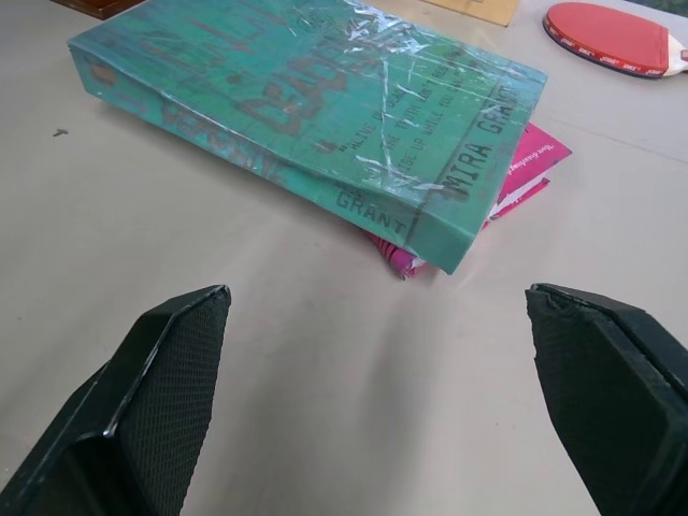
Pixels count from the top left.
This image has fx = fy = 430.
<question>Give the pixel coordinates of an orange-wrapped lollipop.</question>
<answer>I can't find the orange-wrapped lollipop in this picture.</answer>
<question>Point to the smaller bright pink book.</question>
<answer><524, 161></answer>
<question>Could you estimate how far the point at <112, 127> is from the camera? No need to be exact. Tell me briefly.</question>
<answer>That's 10 inches.</answer>
